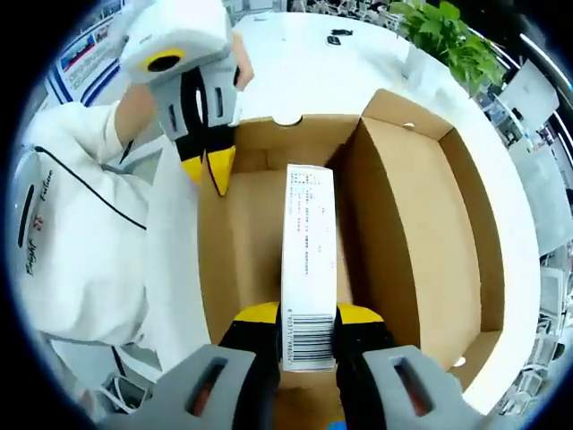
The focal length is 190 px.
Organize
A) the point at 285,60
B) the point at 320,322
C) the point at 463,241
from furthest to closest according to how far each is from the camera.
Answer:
the point at 285,60 → the point at 463,241 → the point at 320,322

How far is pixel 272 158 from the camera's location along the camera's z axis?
0.217 metres

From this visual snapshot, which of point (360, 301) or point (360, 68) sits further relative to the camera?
point (360, 68)

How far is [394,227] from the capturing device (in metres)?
0.146

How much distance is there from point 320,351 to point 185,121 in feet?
0.636

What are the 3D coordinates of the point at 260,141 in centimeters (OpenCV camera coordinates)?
(-4.3, -8.1, 18.5)

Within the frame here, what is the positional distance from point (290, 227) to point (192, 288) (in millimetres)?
172

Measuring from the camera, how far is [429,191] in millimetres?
161

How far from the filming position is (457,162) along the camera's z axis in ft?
0.622

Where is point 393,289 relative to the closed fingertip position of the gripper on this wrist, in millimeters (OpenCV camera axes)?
(72, 10, 21)

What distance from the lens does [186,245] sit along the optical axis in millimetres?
202

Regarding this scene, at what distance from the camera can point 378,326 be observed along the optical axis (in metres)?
0.072

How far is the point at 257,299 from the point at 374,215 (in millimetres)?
152

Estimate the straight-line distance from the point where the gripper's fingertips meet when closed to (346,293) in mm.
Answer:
89

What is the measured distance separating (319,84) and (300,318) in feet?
1.336

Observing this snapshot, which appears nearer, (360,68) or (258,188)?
(258,188)

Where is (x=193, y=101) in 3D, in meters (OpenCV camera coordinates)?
(-0.101, -0.110, 0.130)

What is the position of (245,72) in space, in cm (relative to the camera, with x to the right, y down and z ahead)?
(-5.1, -13.5, 12.9)

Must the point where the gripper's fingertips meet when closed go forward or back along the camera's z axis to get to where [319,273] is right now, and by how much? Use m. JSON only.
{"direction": "back", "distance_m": 0.036}

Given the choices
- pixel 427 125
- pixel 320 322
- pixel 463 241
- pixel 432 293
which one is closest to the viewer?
pixel 320 322

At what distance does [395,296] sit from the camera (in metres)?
0.146

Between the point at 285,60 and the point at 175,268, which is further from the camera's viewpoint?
the point at 285,60

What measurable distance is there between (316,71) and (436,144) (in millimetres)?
319

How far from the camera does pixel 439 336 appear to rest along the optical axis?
110 mm

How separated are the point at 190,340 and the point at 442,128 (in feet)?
1.437

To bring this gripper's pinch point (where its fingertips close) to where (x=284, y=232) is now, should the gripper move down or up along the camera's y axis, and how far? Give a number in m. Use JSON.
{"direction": "up", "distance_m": 0.048}

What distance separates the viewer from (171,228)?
20.6cm
